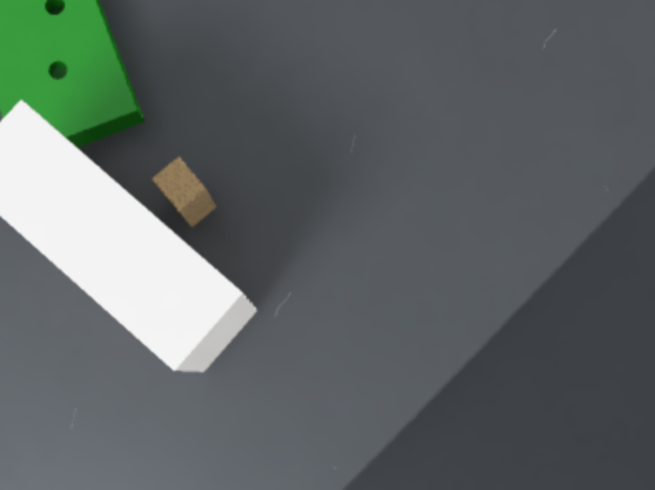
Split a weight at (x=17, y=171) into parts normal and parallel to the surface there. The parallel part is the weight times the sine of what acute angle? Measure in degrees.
0
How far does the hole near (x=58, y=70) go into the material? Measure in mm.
13
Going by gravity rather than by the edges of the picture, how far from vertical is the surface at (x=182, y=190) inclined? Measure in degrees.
90
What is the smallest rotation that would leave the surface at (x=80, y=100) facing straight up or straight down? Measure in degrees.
0
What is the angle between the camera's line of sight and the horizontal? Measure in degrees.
83
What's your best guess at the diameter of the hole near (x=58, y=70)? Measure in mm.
14
